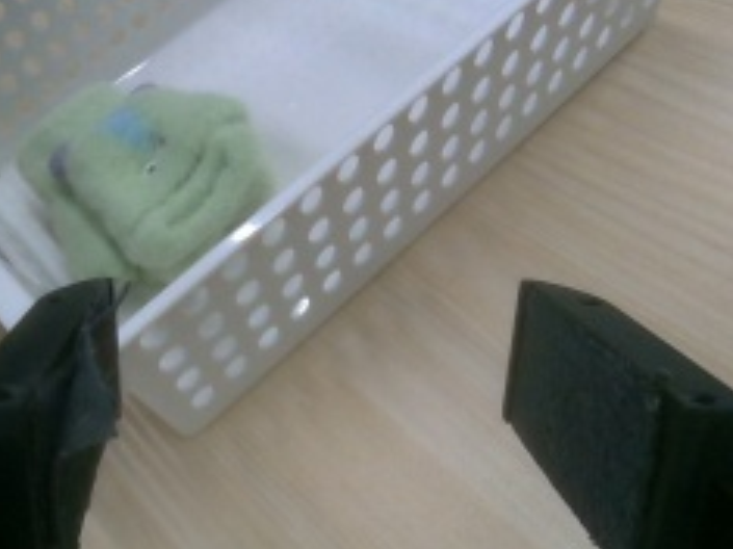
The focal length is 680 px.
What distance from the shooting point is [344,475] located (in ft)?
0.728

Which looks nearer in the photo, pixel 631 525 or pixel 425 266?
pixel 631 525

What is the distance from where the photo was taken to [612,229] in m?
0.259

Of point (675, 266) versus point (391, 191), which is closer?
point (391, 191)

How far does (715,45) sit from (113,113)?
24.1cm

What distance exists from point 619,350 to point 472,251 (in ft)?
0.589

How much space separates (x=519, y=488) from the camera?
0.703 ft

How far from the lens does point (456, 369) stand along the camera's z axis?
0.779 feet

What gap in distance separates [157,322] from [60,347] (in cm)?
10.3

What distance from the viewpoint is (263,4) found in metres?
0.358

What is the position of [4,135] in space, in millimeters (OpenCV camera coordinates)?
(-179, -69, 312)

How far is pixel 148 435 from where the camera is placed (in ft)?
0.778

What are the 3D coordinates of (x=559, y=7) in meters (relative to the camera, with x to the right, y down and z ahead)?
(0.061, -0.086, 0.232)

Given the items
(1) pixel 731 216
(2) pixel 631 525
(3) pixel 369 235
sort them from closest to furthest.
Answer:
(2) pixel 631 525 → (3) pixel 369 235 → (1) pixel 731 216

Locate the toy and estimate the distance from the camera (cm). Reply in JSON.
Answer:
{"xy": [145, 185], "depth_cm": 23.8}

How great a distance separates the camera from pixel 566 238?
0.850ft

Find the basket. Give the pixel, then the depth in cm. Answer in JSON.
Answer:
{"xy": [403, 151], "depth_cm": 21.5}

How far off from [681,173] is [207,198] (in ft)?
0.564

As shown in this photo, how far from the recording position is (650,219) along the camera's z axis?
259 millimetres
